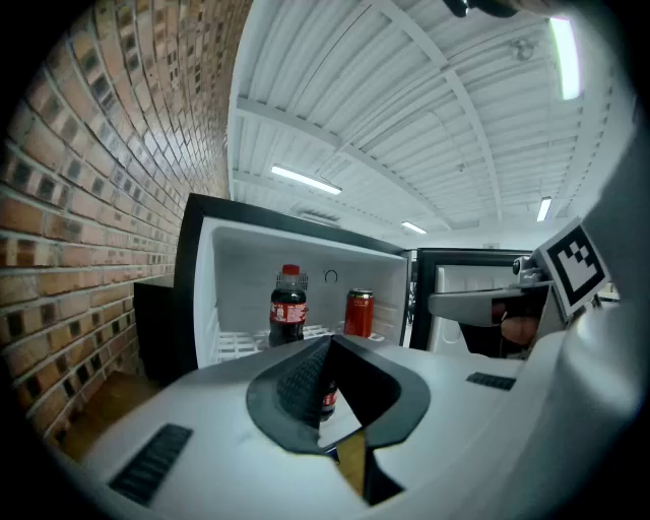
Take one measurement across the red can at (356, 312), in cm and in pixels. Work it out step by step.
Physical size ≈ 6.2 cm
Edges: (345, 312), (372, 314)
Apparent size = √((372 − 345)² + (314 − 312)²) = 27 px
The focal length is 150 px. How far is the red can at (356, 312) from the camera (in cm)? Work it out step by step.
Distance = focal length × physical size ÷ apparent size = 150 × 6.2 ÷ 27 = 34.4 cm
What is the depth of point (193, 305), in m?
0.116
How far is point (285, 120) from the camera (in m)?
1.279
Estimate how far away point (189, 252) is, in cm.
11.7
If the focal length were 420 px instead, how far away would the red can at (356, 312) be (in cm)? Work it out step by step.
Distance = focal length × physical size ÷ apparent size = 420 × 6.2 ÷ 27 = 96.4 cm
